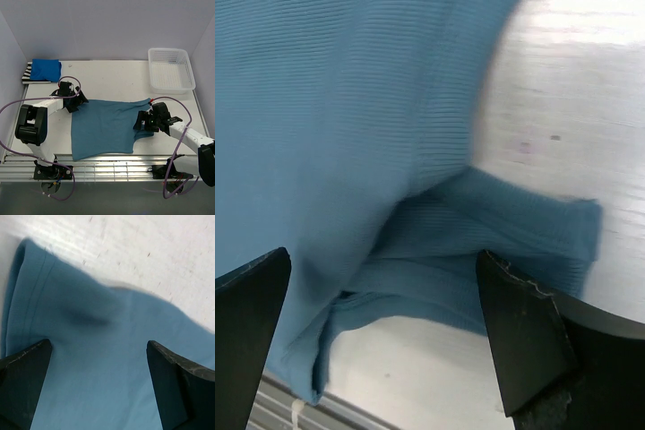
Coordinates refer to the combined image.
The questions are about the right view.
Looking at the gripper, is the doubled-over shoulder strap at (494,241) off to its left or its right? That's right.
